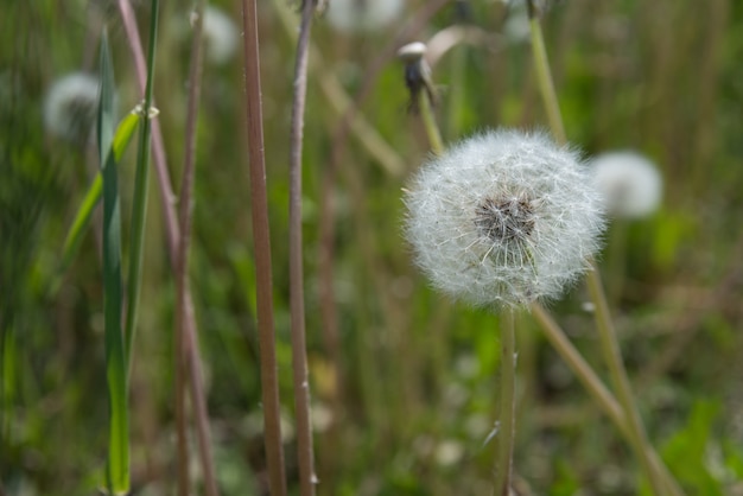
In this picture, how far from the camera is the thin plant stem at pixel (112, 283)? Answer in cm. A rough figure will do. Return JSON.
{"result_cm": 33}
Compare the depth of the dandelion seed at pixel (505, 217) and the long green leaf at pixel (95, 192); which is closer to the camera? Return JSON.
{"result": "dandelion seed"}
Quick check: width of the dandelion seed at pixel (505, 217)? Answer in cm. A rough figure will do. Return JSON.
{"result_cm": 4}
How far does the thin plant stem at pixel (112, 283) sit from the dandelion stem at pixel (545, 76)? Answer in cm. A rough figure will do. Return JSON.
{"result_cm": 12}
